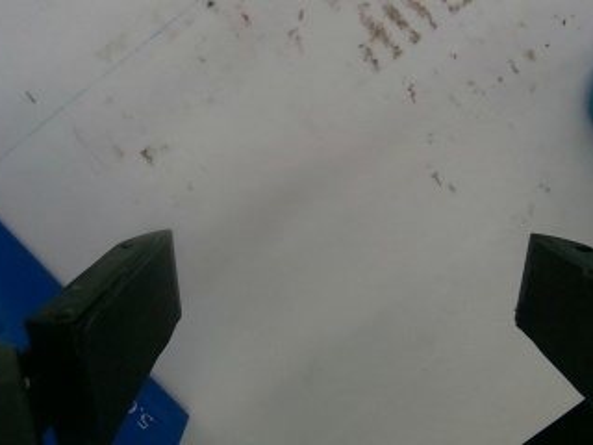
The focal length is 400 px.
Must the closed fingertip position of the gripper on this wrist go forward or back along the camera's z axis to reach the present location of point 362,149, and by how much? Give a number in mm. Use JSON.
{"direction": "forward", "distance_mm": 87}

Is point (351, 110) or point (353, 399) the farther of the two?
point (353, 399)

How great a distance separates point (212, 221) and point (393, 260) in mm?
95

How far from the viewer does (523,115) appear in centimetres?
20.1

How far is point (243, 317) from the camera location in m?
0.209

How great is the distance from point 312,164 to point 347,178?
0.063 feet

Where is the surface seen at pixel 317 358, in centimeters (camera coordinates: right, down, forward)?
(1.1, 7.3, 21.5)

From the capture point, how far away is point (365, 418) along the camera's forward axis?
22.2cm

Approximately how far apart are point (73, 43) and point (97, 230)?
8.7 cm

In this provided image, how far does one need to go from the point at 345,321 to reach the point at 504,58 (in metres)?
0.156

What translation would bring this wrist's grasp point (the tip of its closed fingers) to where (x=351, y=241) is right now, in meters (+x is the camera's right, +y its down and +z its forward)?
(0.016, 0.002, 0.093)

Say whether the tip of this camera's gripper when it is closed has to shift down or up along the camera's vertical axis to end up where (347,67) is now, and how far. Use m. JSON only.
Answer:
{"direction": "up", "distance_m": 0.082}

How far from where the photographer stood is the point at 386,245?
0.681 feet

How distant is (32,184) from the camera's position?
194 mm

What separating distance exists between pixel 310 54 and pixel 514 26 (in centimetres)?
10.2

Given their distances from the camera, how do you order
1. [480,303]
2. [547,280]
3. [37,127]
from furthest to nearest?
[480,303]
[37,127]
[547,280]

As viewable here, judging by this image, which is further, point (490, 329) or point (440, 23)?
point (490, 329)

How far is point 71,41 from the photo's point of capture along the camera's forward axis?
18.6 cm

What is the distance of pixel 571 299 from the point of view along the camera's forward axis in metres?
0.077

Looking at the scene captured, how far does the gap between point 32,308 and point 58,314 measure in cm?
13.5

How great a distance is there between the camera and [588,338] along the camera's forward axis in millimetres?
73

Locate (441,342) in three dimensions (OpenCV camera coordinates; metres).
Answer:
(0.080, 0.065, 0.217)

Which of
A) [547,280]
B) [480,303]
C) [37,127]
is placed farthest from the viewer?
[480,303]

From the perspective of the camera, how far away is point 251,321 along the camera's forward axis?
0.210 metres

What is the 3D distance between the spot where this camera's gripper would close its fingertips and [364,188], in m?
0.095

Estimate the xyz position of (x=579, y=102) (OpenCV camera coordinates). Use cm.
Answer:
(14.5, -6.1, 20.2)
